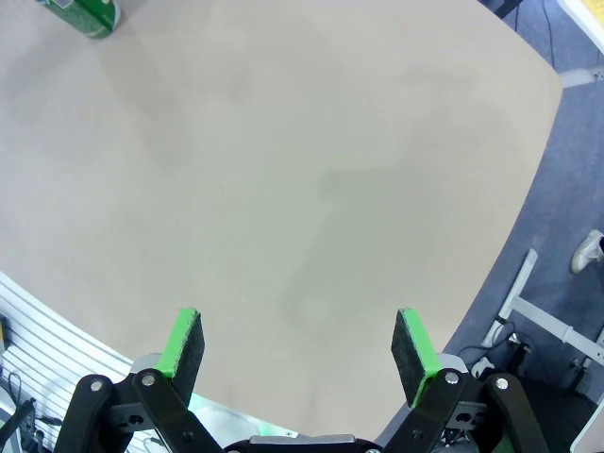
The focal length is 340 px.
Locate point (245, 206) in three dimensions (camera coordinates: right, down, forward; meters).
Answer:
(-0.059, -0.028, 0.344)

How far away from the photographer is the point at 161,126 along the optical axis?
32.2cm

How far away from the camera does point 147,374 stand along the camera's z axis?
8.8 centimetres

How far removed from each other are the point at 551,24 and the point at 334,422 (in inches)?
77.77

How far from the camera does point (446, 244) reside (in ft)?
1.22

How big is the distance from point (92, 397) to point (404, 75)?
1.244ft

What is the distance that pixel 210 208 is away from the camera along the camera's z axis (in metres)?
0.34

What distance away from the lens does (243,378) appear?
1.236 ft

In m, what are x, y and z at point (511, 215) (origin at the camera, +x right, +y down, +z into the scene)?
(0.261, -0.023, 0.374)

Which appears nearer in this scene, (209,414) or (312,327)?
(312,327)

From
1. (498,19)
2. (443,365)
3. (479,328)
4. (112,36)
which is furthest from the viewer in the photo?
(479,328)

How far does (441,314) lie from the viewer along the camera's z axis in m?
0.39

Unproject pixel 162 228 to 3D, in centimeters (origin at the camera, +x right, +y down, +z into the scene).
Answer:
(-14.8, -0.5, 34.0)

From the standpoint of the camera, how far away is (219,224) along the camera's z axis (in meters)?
0.34

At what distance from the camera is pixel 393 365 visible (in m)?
0.39

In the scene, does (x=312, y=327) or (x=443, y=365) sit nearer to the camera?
(x=443, y=365)

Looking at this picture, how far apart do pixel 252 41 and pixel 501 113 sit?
302 mm

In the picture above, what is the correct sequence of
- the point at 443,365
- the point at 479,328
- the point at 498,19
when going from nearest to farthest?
the point at 443,365 → the point at 498,19 → the point at 479,328

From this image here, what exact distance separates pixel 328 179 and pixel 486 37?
0.28 metres

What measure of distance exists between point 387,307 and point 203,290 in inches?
8.11

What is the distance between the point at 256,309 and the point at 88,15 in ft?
1.18

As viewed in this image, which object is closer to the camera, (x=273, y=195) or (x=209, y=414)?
(x=273, y=195)

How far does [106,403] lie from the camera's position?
0.08 m
